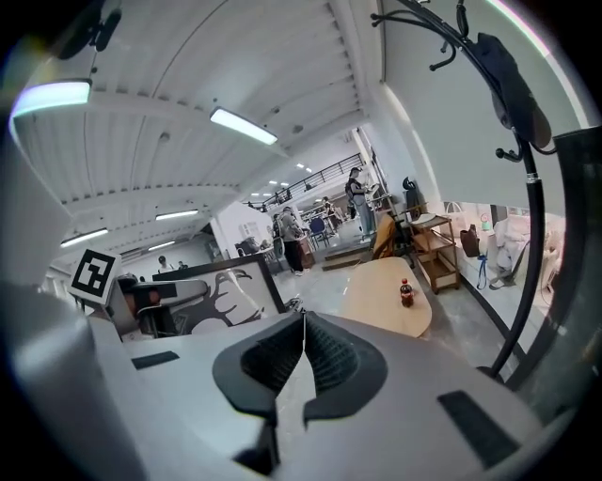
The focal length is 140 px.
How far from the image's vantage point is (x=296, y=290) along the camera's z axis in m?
2.504

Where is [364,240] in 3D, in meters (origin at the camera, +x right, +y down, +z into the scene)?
(1.394, -0.054, 3.109)

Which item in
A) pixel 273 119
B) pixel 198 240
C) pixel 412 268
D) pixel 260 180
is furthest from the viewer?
pixel 198 240

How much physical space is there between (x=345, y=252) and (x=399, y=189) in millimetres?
1745

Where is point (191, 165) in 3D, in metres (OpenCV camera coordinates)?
(-2.187, -1.503, 2.180)

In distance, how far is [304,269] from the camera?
339.7cm

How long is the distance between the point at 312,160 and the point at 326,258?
4039mm

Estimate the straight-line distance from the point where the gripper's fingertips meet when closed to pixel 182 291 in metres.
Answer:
0.170

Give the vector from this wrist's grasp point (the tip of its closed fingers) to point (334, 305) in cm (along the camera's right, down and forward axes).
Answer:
(39.3, 73.5, 156.2)

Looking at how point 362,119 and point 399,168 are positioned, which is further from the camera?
point 362,119

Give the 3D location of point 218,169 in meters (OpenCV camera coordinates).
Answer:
(-1.917, -1.656, 2.765)

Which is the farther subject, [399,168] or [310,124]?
[310,124]

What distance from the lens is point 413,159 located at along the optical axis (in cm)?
140.3

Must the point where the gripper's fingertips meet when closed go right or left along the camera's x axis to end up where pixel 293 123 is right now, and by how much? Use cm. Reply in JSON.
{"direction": "left", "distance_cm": 18.6}

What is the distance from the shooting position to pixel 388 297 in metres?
0.781

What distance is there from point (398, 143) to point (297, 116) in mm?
1751

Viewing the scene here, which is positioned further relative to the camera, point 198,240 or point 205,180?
point 198,240

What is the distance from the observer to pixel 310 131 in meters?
2.662

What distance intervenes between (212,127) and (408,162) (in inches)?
114.20

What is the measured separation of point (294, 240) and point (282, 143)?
87.89 inches

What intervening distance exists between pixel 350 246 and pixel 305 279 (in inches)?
48.59

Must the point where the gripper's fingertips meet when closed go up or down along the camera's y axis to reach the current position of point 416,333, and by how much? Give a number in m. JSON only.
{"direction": "down", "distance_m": 0.347}

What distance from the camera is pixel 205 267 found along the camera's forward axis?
211 millimetres

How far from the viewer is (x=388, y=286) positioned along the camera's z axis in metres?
0.886

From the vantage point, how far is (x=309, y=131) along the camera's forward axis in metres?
2.694

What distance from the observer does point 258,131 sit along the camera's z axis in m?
1.740

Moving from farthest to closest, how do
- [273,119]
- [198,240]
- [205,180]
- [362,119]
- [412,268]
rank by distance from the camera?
[198,240] → [205,180] → [362,119] → [273,119] → [412,268]
